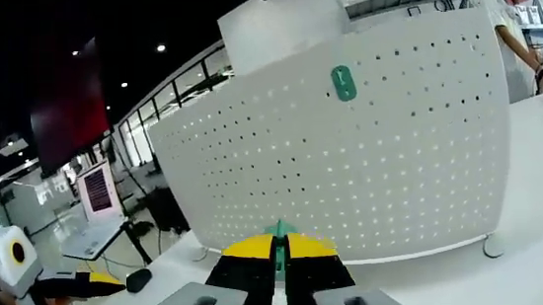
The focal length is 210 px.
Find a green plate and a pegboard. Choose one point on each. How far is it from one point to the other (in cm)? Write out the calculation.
Green plate: at (343, 83), depth ≈ 24.9 cm
Pegboard: at (375, 160), depth ≈ 26.1 cm
Difference in the image plane ≈ 11.1 cm
Depth difference = 26.1 - 24.9 = 1.2 cm
Distance = √(difference in the image plane² + depth difference²) = √(11.1² + 1.2²) = 11.2 cm
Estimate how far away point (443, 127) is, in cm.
20.9
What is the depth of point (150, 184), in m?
2.494
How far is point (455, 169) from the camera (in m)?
0.213
